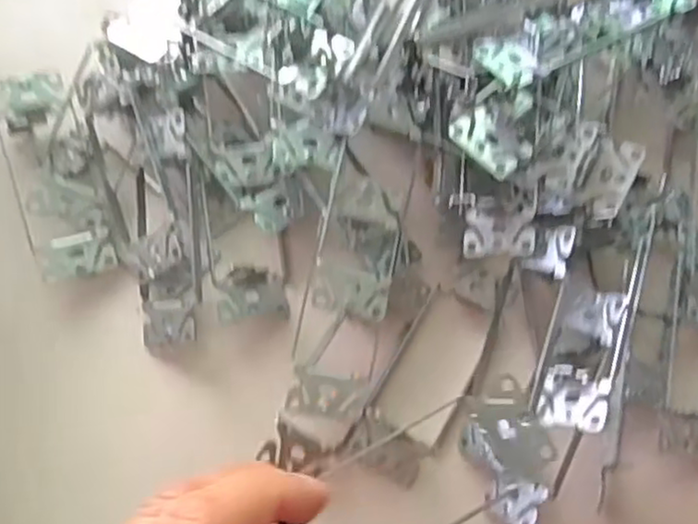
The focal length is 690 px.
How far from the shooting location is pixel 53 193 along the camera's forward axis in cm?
34.4

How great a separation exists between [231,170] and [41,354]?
5.05 inches

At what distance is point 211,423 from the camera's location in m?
0.336

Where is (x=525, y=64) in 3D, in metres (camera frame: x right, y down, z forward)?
(0.080, -0.089, 0.301)

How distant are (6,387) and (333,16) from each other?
23.6 cm

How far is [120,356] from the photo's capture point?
14.41 inches

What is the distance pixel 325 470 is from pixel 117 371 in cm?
12.6

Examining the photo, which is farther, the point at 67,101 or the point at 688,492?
the point at 67,101

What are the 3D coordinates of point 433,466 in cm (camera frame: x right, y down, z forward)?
(3.9, 9.2, 31.1)

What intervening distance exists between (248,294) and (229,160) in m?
0.065

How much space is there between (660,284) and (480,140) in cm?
11.5

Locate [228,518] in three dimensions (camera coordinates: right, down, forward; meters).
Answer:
(-0.031, 0.069, 0.190)

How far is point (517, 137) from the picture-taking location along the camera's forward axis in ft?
0.963

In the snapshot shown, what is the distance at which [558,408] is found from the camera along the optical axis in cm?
28.2

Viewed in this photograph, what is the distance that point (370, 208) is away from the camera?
0.310m

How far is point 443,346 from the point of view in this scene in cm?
32.7

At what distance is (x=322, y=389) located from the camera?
299mm

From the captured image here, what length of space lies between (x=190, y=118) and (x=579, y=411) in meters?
0.236

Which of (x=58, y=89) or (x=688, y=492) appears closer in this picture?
(x=688, y=492)

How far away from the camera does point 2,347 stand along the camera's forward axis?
34.0 centimetres
